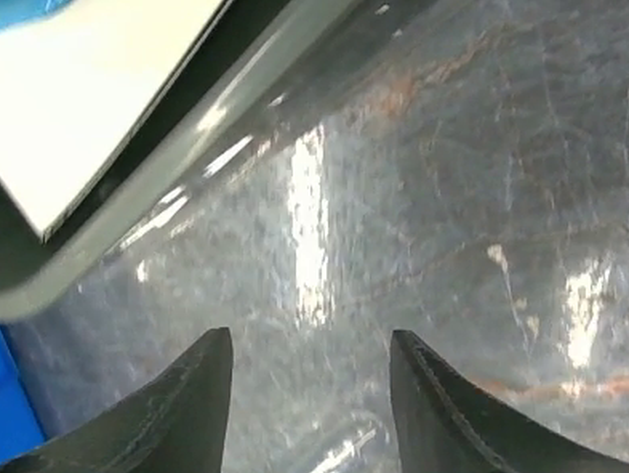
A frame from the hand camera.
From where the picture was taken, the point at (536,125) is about 17cm away.
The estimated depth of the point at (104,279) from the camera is 25cm.
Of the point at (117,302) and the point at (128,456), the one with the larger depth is the point at (117,302).
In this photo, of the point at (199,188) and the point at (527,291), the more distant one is the point at (199,188).
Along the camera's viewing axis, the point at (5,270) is 19cm out.
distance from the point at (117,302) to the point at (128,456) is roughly 19cm
